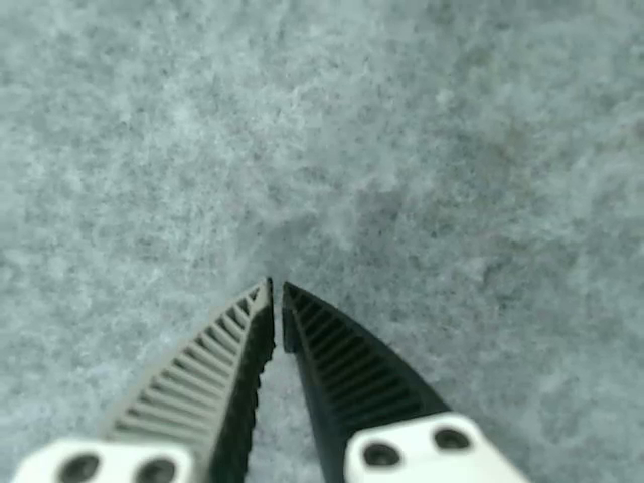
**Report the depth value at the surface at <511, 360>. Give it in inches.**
5.1 in or so.

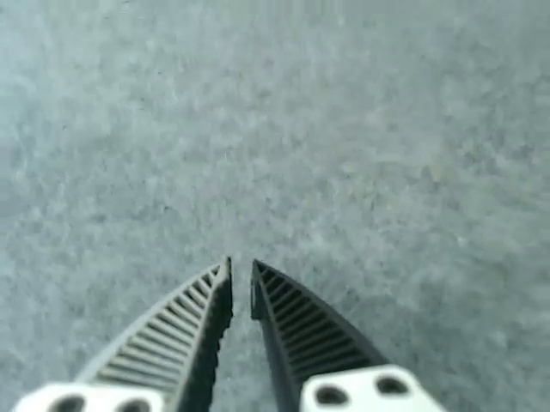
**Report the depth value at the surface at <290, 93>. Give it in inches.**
9.9 in or so.

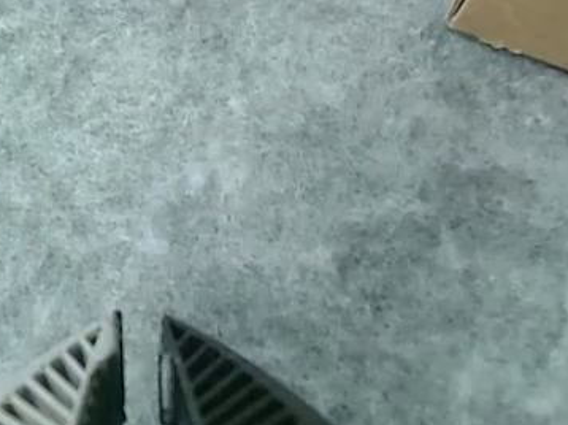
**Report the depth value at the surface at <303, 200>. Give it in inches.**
6.8 in or so.

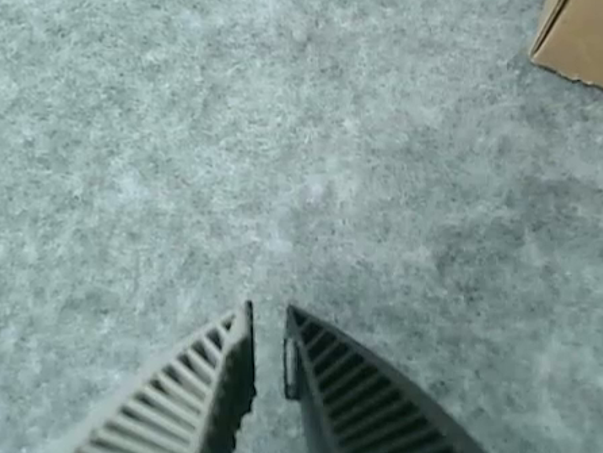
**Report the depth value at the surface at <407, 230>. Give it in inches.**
6.6 in or so.

